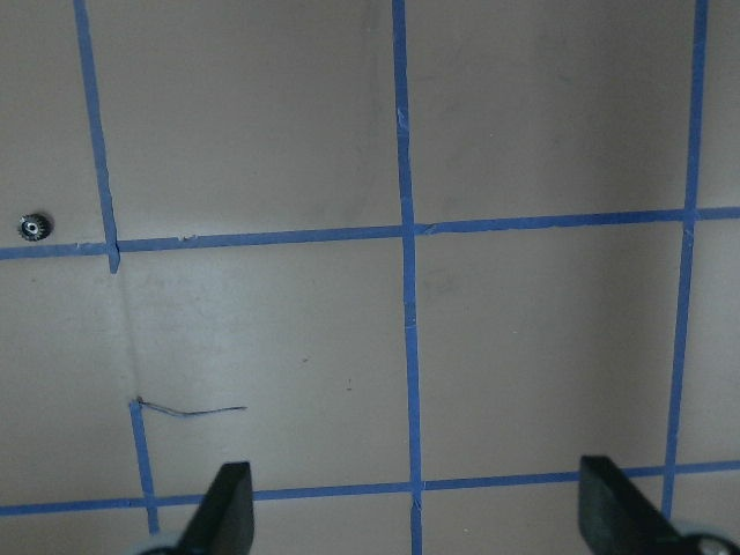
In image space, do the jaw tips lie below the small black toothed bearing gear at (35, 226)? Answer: Yes.
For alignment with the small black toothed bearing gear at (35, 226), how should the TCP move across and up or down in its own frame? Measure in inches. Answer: It's 11.4 in to the left and 2.8 in up in the gripper's frame.
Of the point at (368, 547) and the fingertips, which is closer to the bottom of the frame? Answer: The point at (368, 547) is closer to the bottom edge than the fingertips.
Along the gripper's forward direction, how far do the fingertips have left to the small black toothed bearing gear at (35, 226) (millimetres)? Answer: 283 mm along the approach axis.
